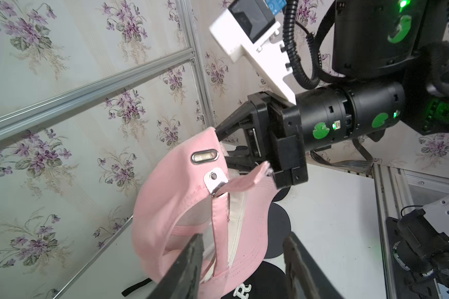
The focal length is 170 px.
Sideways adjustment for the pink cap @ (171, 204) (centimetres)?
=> Left: 5.9 cm
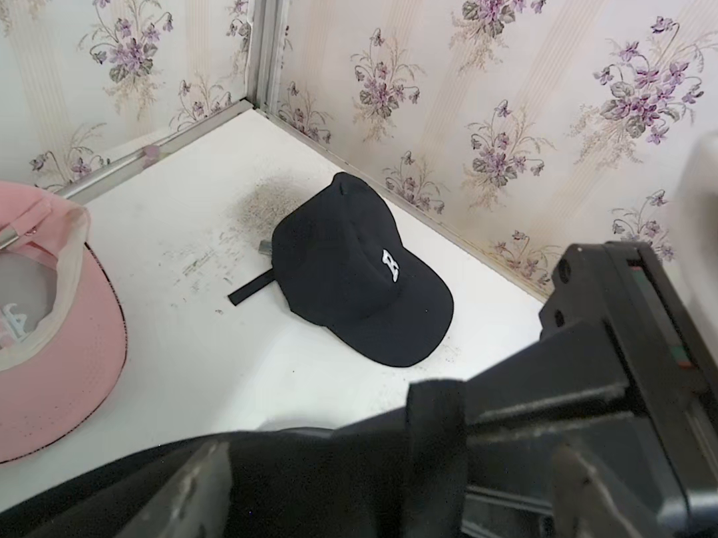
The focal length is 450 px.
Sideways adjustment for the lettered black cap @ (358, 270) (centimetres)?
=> Left: 4.0 cm
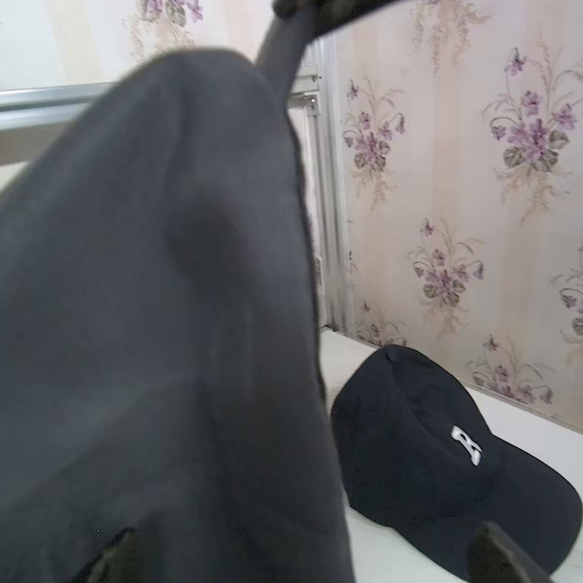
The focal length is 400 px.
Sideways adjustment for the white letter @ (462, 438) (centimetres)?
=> Right: 14.8 cm
